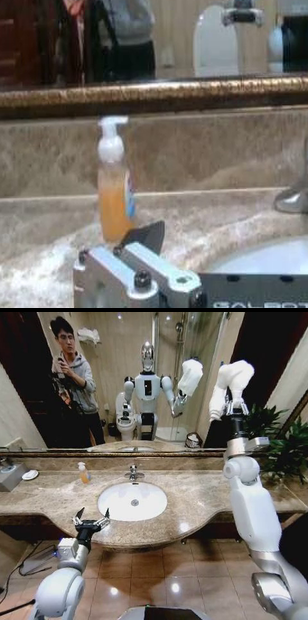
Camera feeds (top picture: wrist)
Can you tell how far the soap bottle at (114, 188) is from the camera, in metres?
About 0.531 m.
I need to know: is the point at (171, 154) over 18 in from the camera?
Yes.
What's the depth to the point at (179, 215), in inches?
About 22.1 in.
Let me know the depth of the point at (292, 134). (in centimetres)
About 55.0 cm.
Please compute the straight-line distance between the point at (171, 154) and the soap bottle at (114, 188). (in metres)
About 0.116 m.
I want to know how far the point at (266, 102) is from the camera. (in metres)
About 0.546 m.
